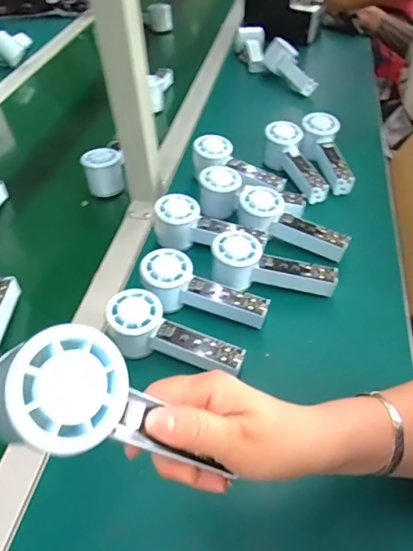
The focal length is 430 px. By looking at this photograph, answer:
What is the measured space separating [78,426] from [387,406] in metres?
0.22

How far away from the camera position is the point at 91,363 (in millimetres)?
209

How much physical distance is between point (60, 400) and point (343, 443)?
17.8cm

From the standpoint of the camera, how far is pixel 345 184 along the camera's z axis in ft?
2.12

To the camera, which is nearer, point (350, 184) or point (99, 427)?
point (99, 427)

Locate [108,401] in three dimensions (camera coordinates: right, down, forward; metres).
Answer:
(-0.048, 0.062, 0.210)

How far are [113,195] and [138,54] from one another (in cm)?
23.0

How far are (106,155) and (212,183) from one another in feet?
0.60

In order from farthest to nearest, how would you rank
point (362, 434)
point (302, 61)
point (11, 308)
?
point (302, 61)
point (11, 308)
point (362, 434)

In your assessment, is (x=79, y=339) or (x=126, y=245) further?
(x=126, y=245)

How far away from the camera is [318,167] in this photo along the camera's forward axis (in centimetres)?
69.1

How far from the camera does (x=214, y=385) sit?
25.7cm

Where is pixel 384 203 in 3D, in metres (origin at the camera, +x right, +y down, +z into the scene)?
(0.273, -0.110, 0.651)

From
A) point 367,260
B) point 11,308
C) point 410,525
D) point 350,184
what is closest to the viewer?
point 410,525

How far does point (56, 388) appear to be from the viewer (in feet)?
0.65

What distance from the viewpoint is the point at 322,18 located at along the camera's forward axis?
1.07m

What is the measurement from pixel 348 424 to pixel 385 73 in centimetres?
158.5

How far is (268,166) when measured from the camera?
2.414 feet

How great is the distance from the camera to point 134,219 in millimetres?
642

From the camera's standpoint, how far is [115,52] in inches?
19.55

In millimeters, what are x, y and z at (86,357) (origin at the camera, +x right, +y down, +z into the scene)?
(-59, 40, 208)

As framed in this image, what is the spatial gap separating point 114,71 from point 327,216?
0.37 m

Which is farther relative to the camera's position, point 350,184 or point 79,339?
point 350,184
